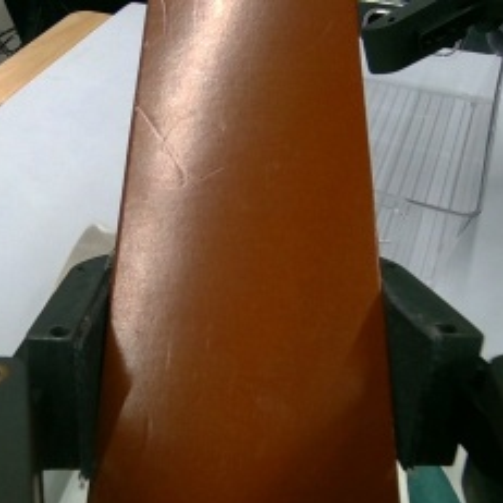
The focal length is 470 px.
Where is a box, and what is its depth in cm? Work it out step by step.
Pixel: (244, 271)
Edges: (116, 261), (377, 261)
Apparent size = 377 − 116 = 261 px
Actual size ≈ 4.7 cm
Distance = focal length × actual size ÷ apparent size = 470 × 4.7 ÷ 261 = 8.5 cm
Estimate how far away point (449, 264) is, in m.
0.33
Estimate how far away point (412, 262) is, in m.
0.33
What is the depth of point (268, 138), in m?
0.09
